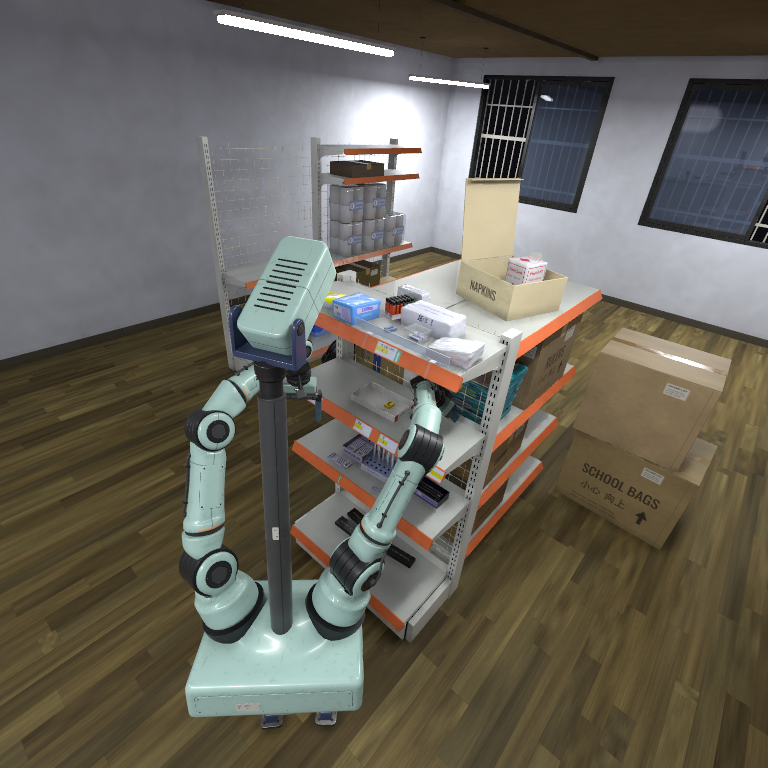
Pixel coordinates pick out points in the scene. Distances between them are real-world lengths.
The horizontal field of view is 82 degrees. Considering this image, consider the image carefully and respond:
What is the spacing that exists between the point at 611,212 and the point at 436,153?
8.050 ft

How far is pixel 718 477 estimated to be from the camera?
2756mm

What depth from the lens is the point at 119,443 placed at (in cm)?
266.5

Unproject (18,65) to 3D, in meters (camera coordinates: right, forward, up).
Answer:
(-2.267, 2.706, 1.976)

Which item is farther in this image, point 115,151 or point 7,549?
point 115,151

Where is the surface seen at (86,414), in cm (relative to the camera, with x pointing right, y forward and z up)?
(-196.5, 288.1, -20.1)

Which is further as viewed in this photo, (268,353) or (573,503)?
(573,503)

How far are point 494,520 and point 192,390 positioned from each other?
229.3cm

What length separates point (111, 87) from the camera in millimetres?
3088

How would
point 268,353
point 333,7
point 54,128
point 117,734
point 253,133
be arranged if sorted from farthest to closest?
point 253,133
point 333,7
point 54,128
point 117,734
point 268,353

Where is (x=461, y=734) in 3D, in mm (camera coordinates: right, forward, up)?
(271, 1524, -1225)

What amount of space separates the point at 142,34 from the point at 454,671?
14.268ft

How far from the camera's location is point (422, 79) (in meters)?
4.341

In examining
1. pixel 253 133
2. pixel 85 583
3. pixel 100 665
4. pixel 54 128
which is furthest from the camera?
pixel 253 133

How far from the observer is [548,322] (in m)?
1.616

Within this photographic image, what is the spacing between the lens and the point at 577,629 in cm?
186.8

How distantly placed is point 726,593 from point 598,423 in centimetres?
96.1

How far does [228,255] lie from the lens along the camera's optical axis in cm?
427.3

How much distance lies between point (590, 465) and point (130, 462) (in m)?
2.592

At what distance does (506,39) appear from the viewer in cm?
397.6

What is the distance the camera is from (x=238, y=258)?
14.329ft

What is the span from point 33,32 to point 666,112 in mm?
5295

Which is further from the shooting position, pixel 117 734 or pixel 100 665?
pixel 100 665
